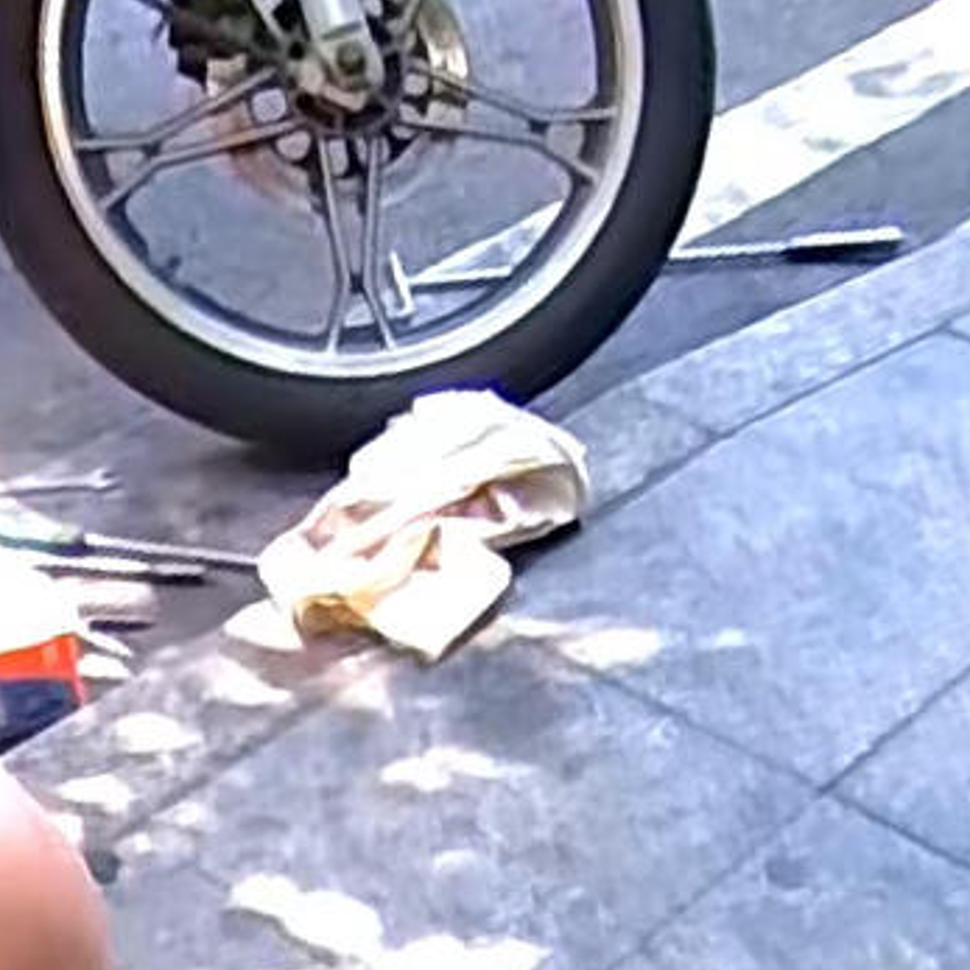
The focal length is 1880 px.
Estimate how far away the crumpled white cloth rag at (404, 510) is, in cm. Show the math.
Edge pixels: (526, 412), (303, 643)
True span ~ 23.1 cm
Apparent span = sqrt((526 - 303)**2 + (643 - 412)**2) = 321 px
Depth = focal length * true span / apparent span = 1880 * 23.1 / 321 = 135.3 cm
